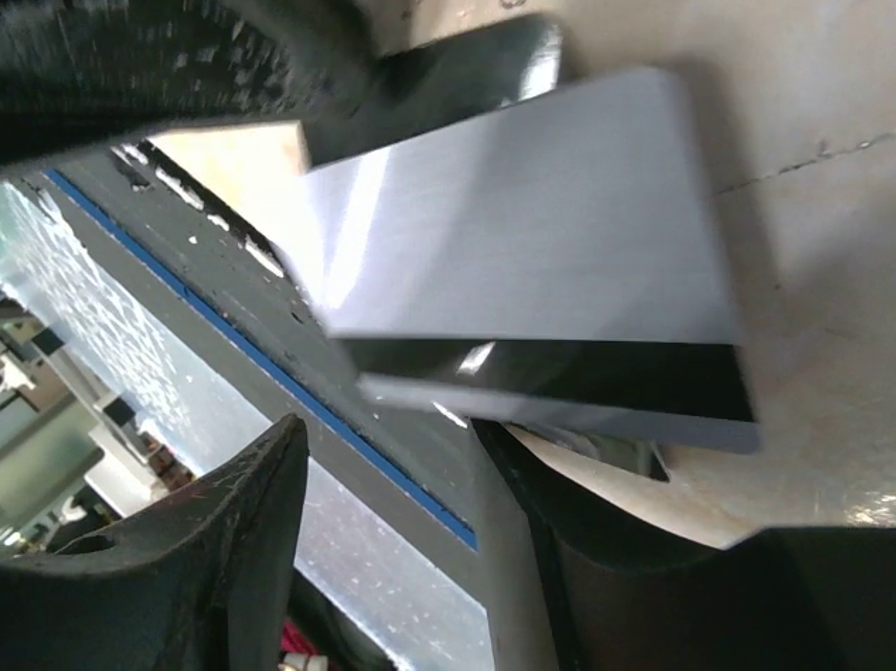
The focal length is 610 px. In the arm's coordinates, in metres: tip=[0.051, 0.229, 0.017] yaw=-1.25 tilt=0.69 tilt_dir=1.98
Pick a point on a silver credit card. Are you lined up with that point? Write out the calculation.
Silver credit card: pixel (513, 247)
Going straight down, the gripper lands at: (418, 388)
Offset right in the picture ≈ 0.020 m
Offset up in the picture ≈ 0.068 m
Picture right, in the arm's axes = (cos(yaw), sin(yaw)) = (cos(-1.25), sin(-1.25)) = (0.315, -0.949)
Picture up, in the arm's axes = (-sin(yaw), cos(yaw)) = (0.949, 0.315)
Move = offset right × picture right + offset up × picture up = 0.020 × (0.315, -0.949) + 0.068 × (0.949, 0.315) = (0.071, 0.002) m
Target = tip + move = (0.051, 0.229) + (0.071, 0.002) = (0.122, 0.231) m
Length of the move = √(0.071² + 0.002²) = 0.071 m
Lined up (within 0.02 m)? 0.071 ≥ 0.02, so no
